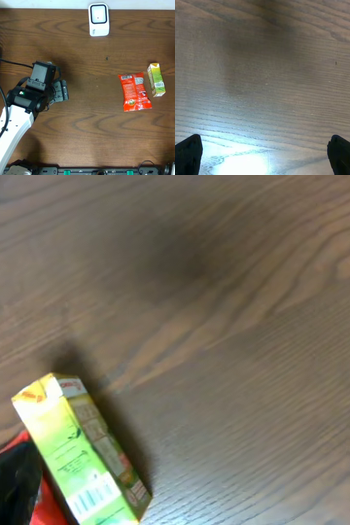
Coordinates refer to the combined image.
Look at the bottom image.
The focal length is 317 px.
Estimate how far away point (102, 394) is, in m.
0.296
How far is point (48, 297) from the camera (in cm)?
31.6
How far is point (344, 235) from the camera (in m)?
0.308
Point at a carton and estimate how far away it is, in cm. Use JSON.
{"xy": [82, 452], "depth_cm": 23.3}
